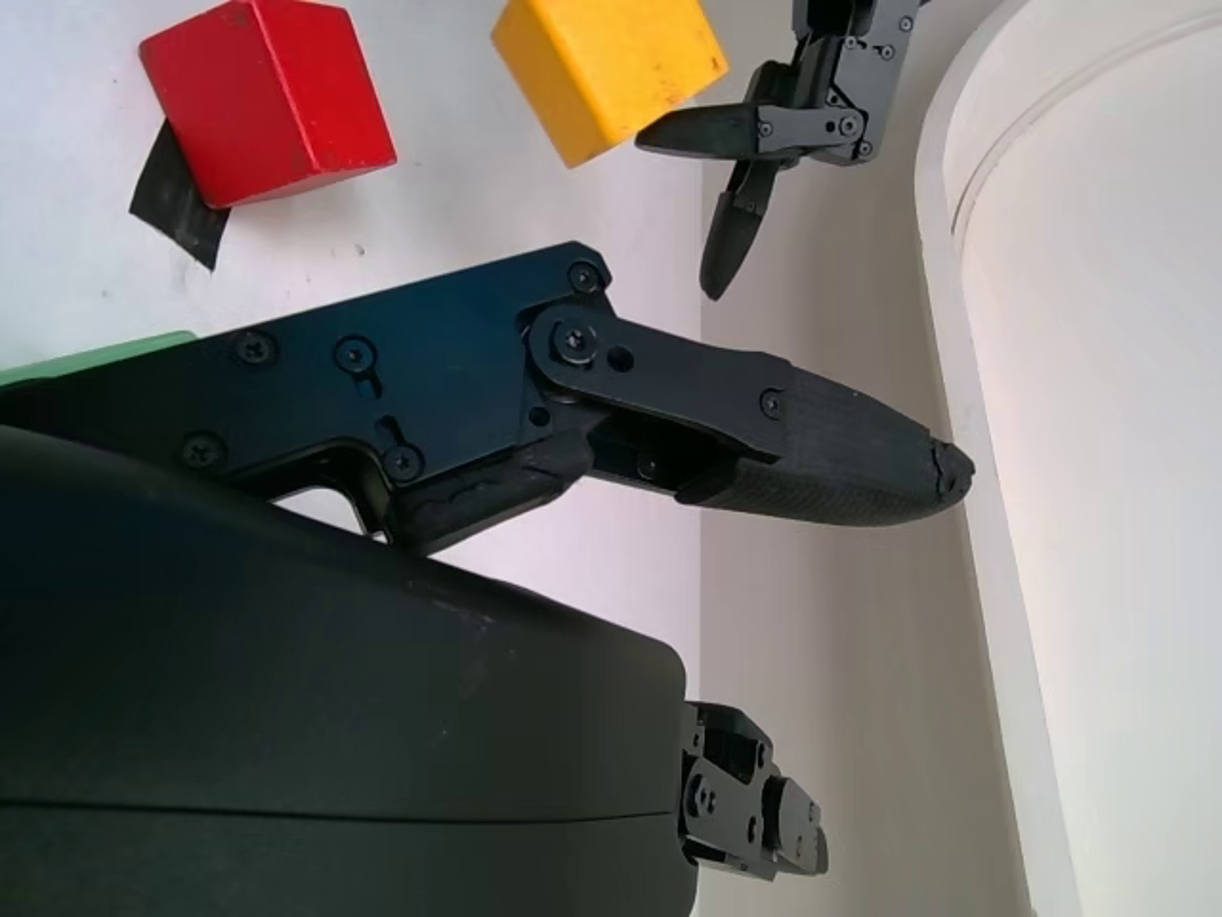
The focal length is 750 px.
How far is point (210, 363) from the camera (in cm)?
7.2
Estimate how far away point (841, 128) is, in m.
0.341
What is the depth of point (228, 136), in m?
0.228
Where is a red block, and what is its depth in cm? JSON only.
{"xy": [260, 81], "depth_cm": 21.6}
